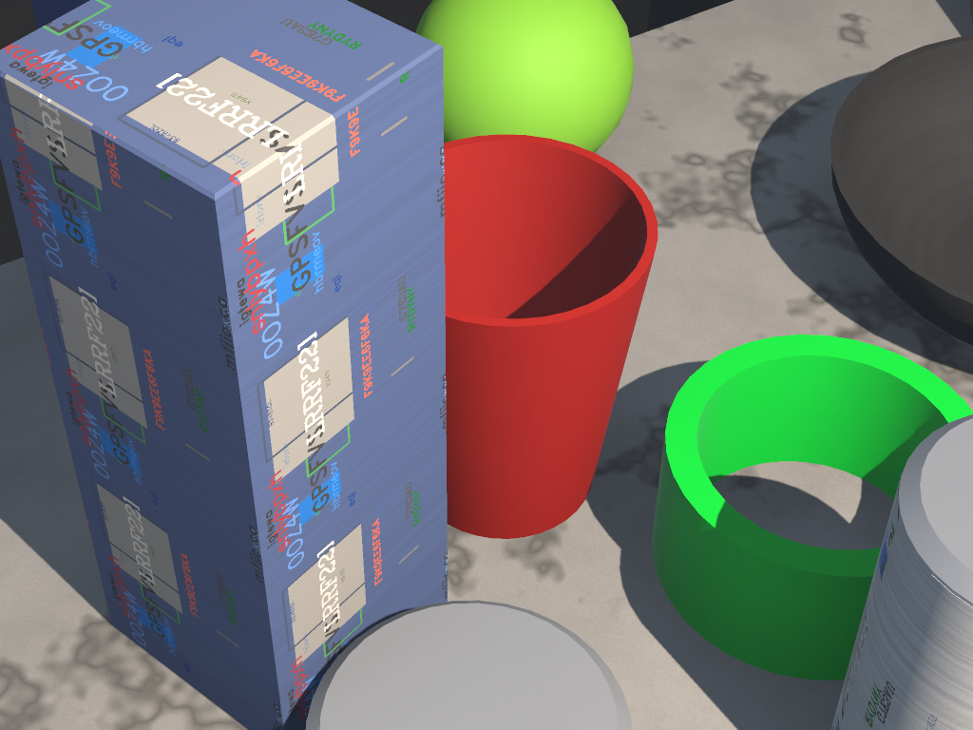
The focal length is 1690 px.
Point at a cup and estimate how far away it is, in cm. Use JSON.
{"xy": [542, 371], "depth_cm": 46.1}
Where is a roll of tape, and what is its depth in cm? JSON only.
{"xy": [778, 420], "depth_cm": 53.5}
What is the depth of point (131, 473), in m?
0.428
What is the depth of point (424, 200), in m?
0.389
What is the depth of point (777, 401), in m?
0.529
